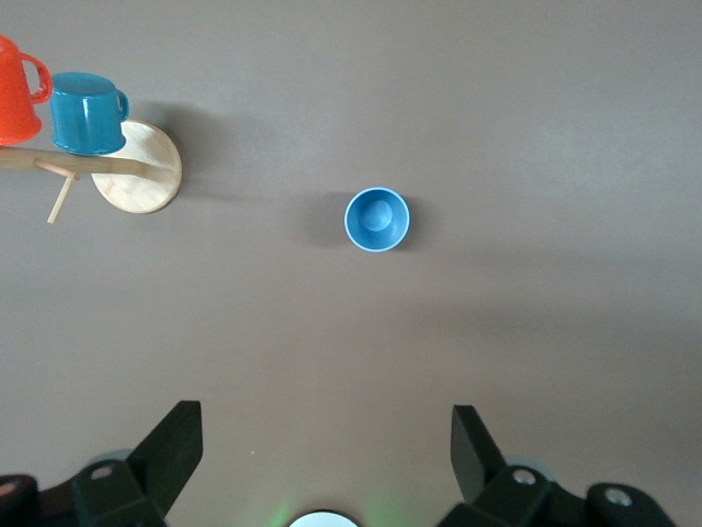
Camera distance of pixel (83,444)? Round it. 0.69m.
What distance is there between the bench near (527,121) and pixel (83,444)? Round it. 0.85m.
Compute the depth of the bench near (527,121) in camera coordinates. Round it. 0.59m.
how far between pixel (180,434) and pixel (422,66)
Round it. 0.57m.
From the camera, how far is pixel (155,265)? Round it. 0.64m.
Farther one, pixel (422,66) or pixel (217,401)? Pixel (217,401).
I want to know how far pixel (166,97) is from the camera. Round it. 0.59m.
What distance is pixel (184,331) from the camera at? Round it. 0.65m.
